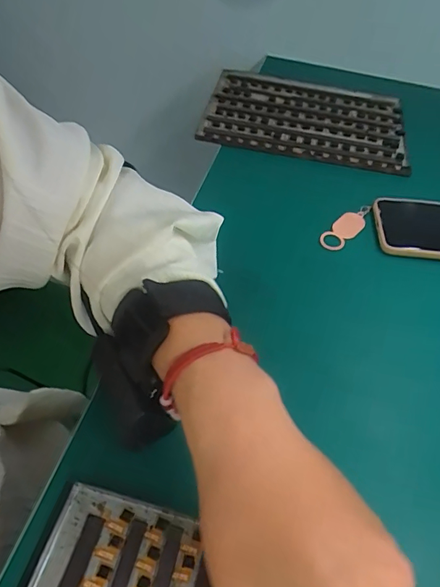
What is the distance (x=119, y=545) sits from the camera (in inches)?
10.01

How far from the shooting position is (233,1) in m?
0.634

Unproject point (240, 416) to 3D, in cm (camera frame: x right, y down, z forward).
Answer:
(0.9, 5.4, 19.7)

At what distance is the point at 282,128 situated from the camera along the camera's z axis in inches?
21.39

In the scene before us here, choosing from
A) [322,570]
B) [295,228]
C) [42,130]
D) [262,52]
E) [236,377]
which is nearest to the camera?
[322,570]

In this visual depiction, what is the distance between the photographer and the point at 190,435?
200mm

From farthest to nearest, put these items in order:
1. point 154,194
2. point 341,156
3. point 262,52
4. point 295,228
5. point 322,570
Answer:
point 262,52
point 295,228
point 341,156
point 154,194
point 322,570

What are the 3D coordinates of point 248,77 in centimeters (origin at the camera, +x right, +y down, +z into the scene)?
(3.9, -29.1, 60.7)

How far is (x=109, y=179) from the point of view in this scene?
0.284 meters

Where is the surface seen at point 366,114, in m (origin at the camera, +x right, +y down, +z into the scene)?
(0.186, -0.226, 0.571)

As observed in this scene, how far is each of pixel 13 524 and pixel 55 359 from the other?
36.5 centimetres

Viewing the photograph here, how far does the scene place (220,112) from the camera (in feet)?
1.825

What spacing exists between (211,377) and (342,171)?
37.4 cm

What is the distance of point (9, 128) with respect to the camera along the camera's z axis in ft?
0.780

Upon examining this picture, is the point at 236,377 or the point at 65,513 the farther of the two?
the point at 65,513

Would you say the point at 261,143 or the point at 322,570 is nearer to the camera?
the point at 322,570

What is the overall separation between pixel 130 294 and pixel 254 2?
0.500 metres

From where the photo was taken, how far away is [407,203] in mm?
457

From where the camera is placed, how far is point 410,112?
60.4 cm

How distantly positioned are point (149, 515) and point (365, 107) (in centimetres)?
55.4

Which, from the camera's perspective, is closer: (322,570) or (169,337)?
(322,570)

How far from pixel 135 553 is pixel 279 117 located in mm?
488
